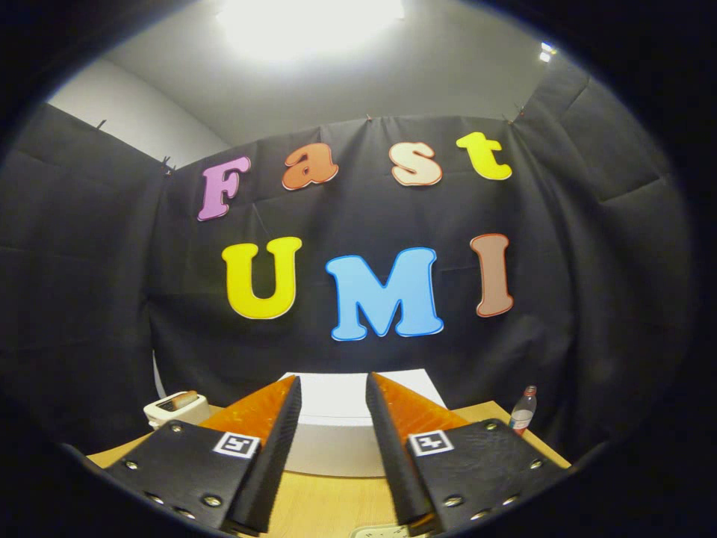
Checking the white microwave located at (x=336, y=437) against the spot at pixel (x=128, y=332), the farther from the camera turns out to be the spot at pixel (x=128, y=332).
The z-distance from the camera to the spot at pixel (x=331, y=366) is 68.7 cm.
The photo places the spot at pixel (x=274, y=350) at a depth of 71.0 cm.
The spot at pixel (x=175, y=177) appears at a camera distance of 92.0 cm.
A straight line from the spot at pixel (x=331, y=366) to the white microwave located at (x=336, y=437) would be 35.4 cm long.
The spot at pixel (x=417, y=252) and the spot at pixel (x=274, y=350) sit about 56.6 cm from each other.
